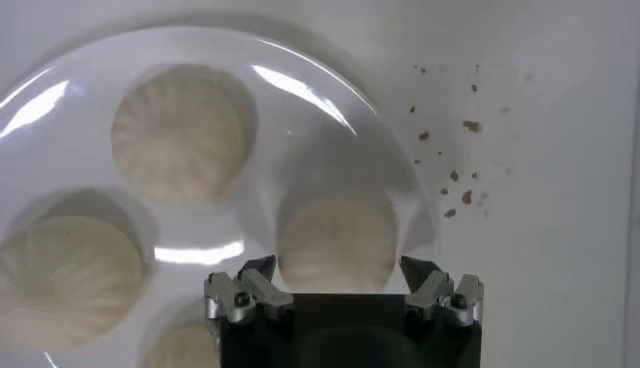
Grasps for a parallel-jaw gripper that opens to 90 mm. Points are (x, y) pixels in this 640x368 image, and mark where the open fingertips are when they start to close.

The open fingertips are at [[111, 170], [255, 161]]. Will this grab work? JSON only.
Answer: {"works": true}

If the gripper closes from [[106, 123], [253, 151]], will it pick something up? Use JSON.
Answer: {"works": true}

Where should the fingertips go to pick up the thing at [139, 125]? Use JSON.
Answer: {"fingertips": [[106, 145], [253, 133]]}

